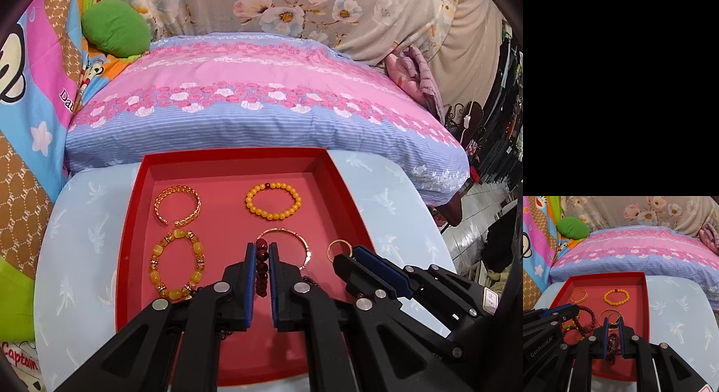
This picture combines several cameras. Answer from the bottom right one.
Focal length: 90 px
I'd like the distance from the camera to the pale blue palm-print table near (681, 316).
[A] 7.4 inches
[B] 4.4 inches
[A]
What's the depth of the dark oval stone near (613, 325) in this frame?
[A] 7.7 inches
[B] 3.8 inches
[A]
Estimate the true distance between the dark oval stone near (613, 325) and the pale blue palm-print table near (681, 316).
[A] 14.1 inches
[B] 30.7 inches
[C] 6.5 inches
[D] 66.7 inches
[C]
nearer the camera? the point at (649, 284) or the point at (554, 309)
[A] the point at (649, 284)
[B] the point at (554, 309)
[B]
